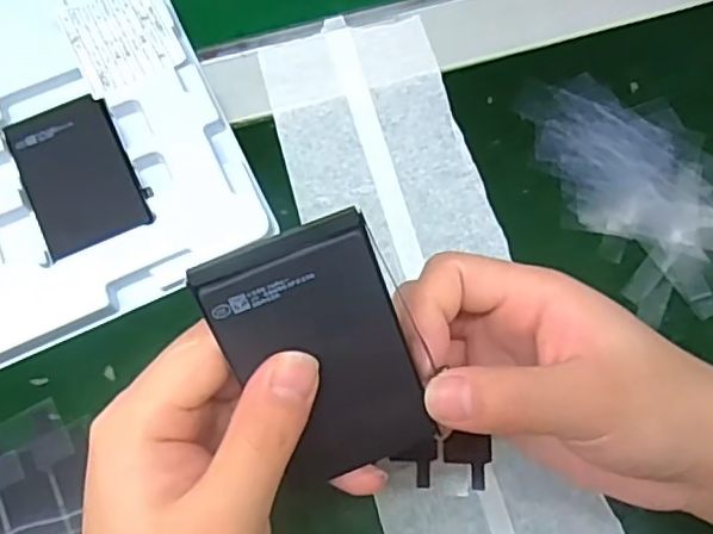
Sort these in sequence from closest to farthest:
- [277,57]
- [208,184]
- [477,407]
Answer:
1. [477,407]
2. [208,184]
3. [277,57]

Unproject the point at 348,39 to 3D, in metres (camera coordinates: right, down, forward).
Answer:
(-0.004, -0.119, 0.376)

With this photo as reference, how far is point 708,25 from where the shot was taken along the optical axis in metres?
0.37

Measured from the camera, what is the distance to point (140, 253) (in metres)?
0.32

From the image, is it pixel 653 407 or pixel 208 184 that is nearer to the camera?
pixel 653 407

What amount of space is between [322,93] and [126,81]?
98 millimetres

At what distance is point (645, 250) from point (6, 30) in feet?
1.12

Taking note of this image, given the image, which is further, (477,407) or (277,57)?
(277,57)

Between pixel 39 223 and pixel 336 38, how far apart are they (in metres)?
0.17

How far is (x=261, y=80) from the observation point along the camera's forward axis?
36.8cm

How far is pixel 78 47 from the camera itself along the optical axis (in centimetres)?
36.4

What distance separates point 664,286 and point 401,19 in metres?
0.19

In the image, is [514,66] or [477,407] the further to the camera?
[514,66]

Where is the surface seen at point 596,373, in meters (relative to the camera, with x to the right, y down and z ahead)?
(0.070, 0.031, 0.209)

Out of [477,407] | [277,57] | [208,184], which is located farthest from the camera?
[277,57]

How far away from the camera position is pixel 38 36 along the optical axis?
372mm

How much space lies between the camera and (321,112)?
0.36 m

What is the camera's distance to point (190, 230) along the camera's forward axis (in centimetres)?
32.8

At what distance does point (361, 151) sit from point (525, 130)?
8.2 cm

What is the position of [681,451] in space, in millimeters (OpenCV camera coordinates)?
(98, 56, 216)

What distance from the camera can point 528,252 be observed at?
331 millimetres

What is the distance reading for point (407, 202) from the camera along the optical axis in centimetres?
34.5

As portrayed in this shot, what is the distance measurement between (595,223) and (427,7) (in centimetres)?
14.8
